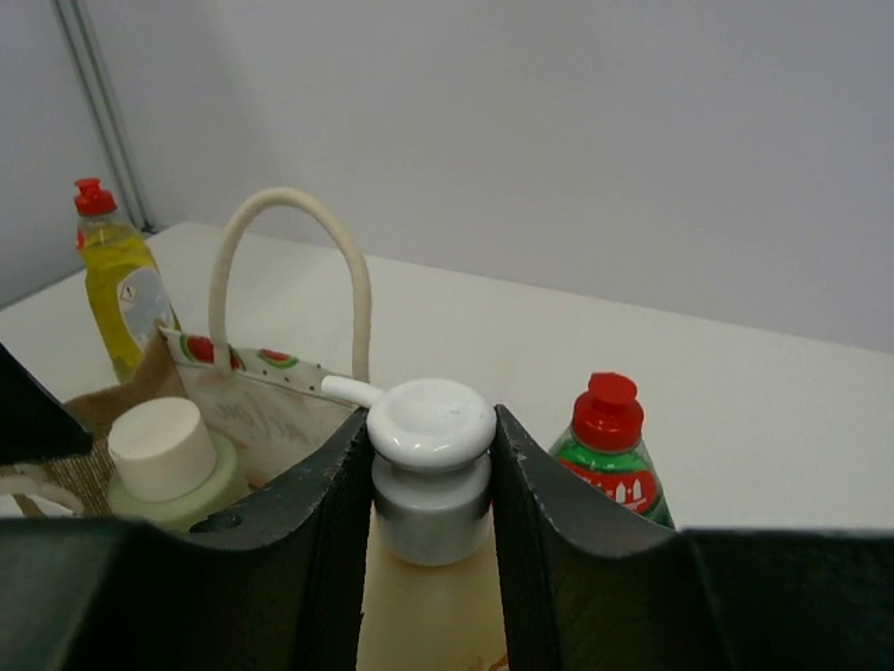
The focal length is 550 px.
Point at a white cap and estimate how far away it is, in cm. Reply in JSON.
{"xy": [162, 453], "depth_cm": 27.2}
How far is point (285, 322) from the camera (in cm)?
65.8
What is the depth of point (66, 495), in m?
0.265
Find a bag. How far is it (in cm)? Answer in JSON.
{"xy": [259, 397], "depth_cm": 37.3}
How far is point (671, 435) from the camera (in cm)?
49.5
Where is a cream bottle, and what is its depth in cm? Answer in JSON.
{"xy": [433, 608], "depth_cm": 14.0}
